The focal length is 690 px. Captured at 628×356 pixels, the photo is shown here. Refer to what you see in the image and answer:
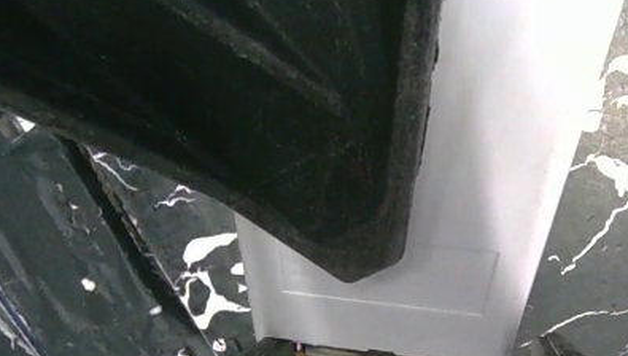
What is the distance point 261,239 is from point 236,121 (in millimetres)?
32

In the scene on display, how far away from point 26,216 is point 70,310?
1.78 inches

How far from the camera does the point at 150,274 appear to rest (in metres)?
0.309

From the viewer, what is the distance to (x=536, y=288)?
0.277 metres

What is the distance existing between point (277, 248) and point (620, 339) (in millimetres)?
218

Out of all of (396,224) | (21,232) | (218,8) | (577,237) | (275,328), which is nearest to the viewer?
(218,8)

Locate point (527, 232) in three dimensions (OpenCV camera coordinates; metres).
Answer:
(0.034, 0.009, 0.107)

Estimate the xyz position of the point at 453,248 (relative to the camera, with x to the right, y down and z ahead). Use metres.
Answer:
(0.023, 0.011, 0.111)

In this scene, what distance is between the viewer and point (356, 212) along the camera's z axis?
100mm

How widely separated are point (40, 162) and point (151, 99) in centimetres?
22.8

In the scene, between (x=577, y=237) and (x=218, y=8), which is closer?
(x=218, y=8)

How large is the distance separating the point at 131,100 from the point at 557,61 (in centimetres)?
5.3

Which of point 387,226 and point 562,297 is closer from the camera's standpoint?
point 387,226

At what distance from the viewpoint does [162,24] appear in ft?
0.267

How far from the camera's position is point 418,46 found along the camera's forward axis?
0.079 m

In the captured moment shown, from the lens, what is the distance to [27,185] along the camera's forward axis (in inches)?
12.01

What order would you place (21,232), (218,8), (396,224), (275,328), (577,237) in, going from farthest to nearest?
(21,232) → (577,237) → (275,328) → (396,224) → (218,8)

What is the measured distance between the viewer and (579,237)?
266 millimetres

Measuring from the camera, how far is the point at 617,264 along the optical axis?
0.267 meters

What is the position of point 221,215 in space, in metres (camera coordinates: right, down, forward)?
(-0.036, 0.016, 0.291)

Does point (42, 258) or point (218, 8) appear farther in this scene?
point (42, 258)

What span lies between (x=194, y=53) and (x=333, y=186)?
0.026 metres

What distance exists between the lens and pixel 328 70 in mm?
83
